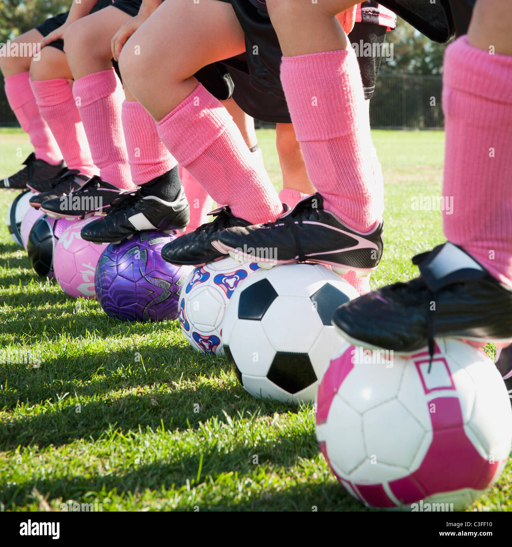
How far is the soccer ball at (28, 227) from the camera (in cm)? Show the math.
Endpoints: (40, 209), (23, 246)
Real size: about 30.6 cm
Size in pixels = sqrt((40 - 23)^2 + (246 - 209)^2) = 41 px
Focal length: about 560 px
Distance from the camera = focal length * real size / size in pixels = 560 * 30.6 / 41 = 418.0 cm
